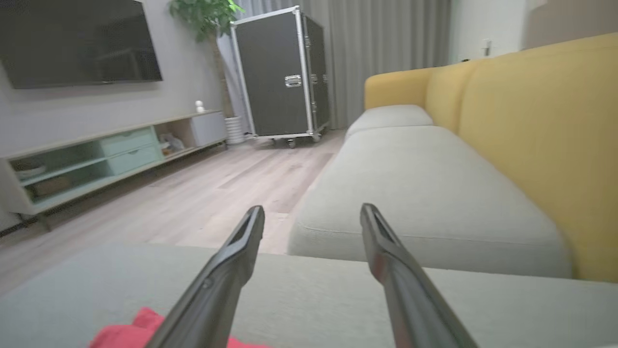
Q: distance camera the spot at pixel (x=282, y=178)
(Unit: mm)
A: Maybe 1817 millimeters.
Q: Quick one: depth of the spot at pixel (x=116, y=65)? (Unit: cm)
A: I'd estimate 194.3 centimeters.
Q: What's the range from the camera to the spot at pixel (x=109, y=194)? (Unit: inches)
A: 76.3 inches, roughly.
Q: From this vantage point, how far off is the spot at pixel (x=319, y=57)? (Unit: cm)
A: Somewhere near 274.3 centimeters.
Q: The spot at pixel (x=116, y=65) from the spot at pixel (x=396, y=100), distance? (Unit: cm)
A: Around 254.8 centimeters.
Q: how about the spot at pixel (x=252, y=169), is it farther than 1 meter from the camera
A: yes
